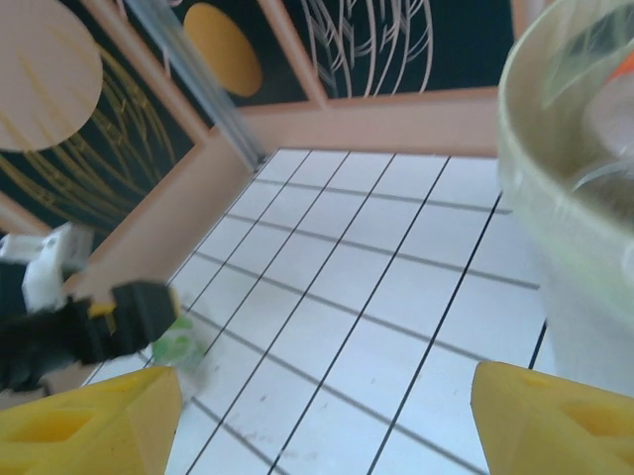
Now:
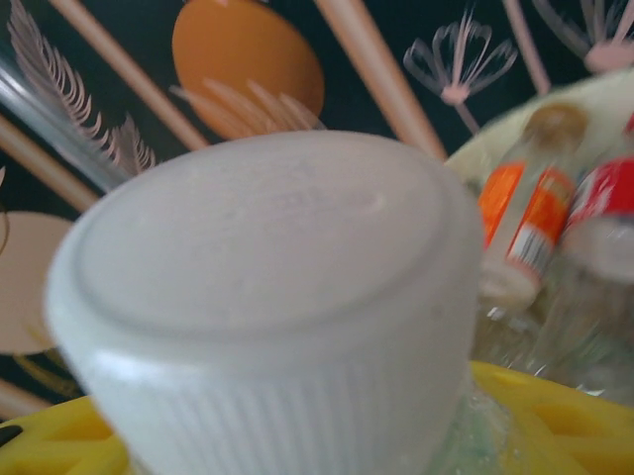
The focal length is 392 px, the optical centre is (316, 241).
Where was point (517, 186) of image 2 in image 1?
out of view
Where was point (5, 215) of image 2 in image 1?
out of view
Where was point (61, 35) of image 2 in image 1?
out of view
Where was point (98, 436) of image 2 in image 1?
on the gripper
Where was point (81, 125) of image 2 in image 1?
out of view
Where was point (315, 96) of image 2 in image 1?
out of view
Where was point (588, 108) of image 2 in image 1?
out of view
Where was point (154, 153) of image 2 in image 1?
out of view
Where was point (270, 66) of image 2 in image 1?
out of view
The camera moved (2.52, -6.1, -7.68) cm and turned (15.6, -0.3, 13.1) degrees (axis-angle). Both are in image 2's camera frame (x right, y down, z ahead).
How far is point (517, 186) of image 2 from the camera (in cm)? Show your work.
In image 1: out of view, so can't triangulate
Depth by eye ≈ 25.7 cm
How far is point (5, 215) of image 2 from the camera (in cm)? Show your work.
In image 1: out of view, so can't triangulate
Depth by eye ≈ 67.7 cm
